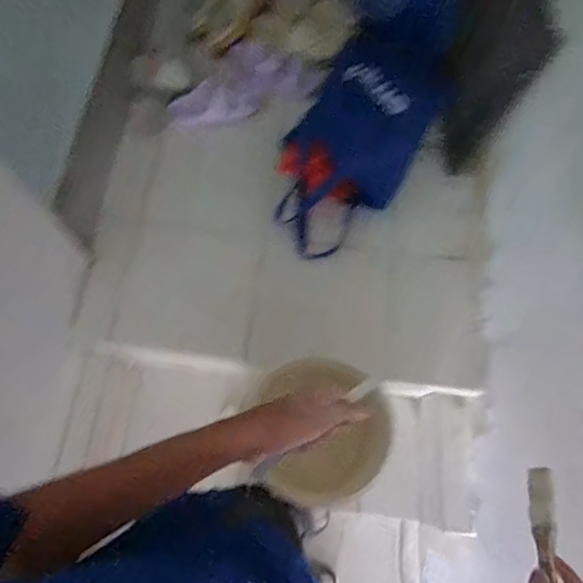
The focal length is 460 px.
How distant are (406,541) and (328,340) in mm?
713

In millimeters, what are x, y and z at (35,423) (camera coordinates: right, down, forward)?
(-618, 319, 1105)

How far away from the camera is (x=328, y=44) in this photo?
1249 mm

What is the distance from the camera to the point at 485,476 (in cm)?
100.5

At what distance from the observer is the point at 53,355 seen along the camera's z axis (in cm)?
107.4

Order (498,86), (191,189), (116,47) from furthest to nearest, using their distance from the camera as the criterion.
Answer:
(191,189)
(116,47)
(498,86)

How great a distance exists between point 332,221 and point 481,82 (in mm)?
457

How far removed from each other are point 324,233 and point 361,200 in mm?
122

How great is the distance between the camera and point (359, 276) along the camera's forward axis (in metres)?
1.115

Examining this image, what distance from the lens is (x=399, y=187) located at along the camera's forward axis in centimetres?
110.6

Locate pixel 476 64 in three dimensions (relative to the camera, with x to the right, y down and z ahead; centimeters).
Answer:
(42.1, -51.6, 104.1)

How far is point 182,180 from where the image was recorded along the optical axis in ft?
4.434

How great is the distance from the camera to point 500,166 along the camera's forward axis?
100.4cm

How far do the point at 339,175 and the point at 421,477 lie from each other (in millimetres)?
775

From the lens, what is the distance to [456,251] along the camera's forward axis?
41.72 inches

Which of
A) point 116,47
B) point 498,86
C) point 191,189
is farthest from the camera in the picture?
point 191,189

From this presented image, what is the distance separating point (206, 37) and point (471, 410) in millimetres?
1236

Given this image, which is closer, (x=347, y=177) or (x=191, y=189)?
(x=347, y=177)

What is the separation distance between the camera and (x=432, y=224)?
1.079 meters

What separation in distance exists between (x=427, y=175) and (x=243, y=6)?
78.7cm

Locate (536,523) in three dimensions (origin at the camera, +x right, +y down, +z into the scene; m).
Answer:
(0.257, 0.244, 0.480)

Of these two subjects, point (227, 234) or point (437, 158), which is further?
point (227, 234)

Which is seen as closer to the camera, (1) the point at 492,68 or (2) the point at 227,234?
(1) the point at 492,68
